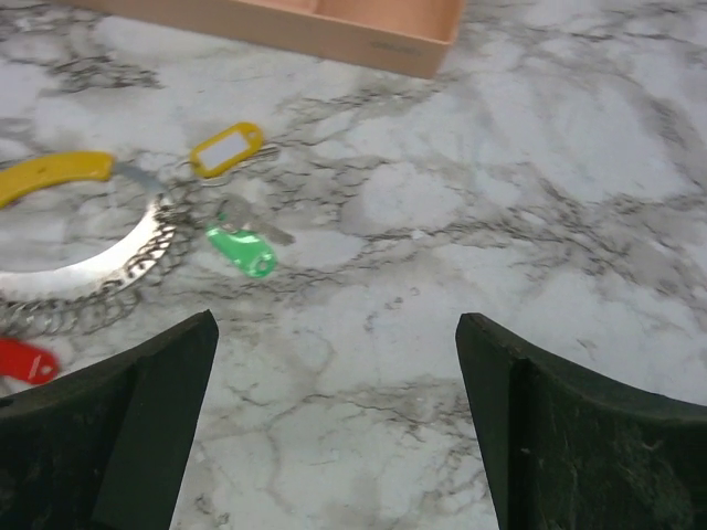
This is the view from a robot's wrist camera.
Input: distance from fingertips to the peach plastic organizer near x=396, y=35?
A: 18.3 centimetres
B: 9.9 centimetres
C: 2.9 centimetres
D: 5.3 centimetres
Output: A: 18.3 centimetres
Input: What is the depth gap between the gripper fingertips and the yellow-tagged key near x=239, y=142, along the approach direction only?
A: 7.6 centimetres
B: 15.6 centimetres
Output: B: 15.6 centimetres
Input: Along the tool's pointing axis, how far past the tip is the red tag near x=25, y=363?
A: 40.2 centimetres
B: 3.9 centimetres
C: 18.5 centimetres
D: 8.5 centimetres
Output: B: 3.9 centimetres
Input: left/right distance from the fingertips to the yellow-tagged key near x=239, y=142
A: left: 6.4 centimetres
B: right: 6.4 centimetres
Output: A: left: 6.4 centimetres
